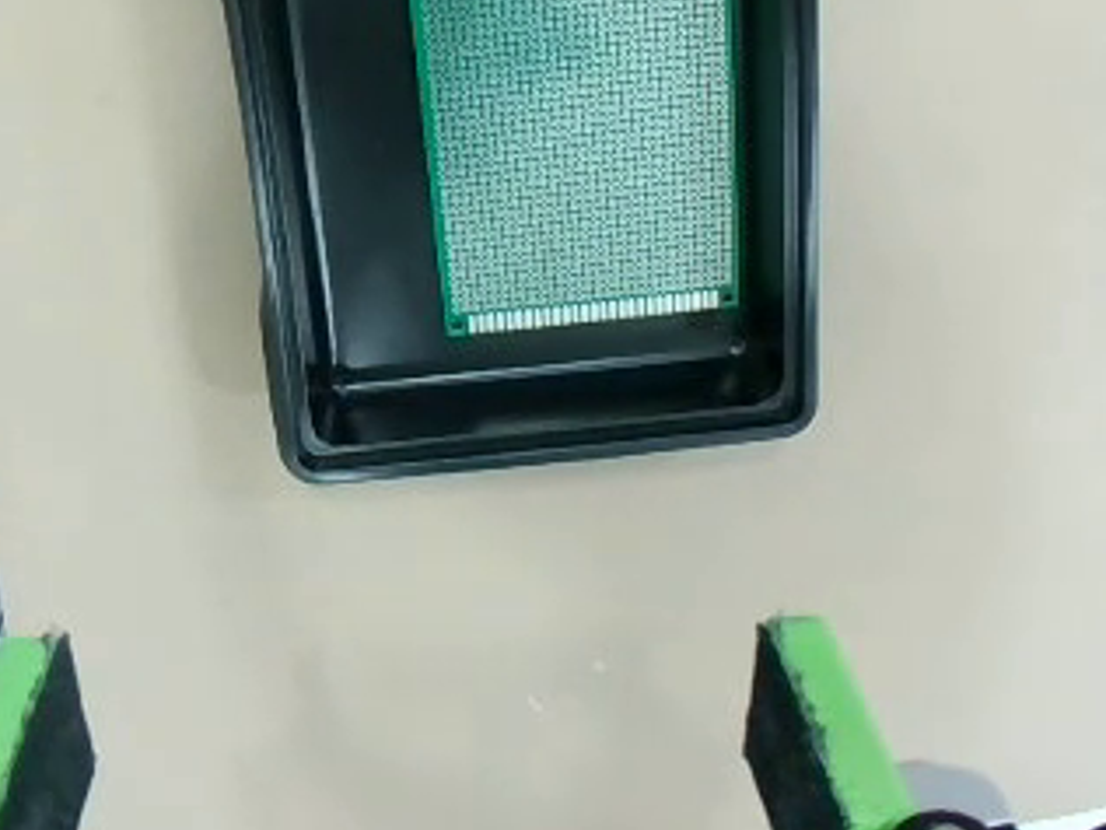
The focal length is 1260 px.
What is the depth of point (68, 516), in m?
0.356
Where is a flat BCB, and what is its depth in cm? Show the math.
Pixel: (575, 106)
Edge pixels: (422, 109), (732, 81)
Size in the image = √((732 - 422)² + (109 - 81)²) = 311 px
Actual size ≈ 7.9 cm
Distance from the camera = focal length × actual size / size in the image = 1260 × 7.9 / 311 = 32.0 cm
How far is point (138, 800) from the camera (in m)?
0.398
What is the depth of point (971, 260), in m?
0.334
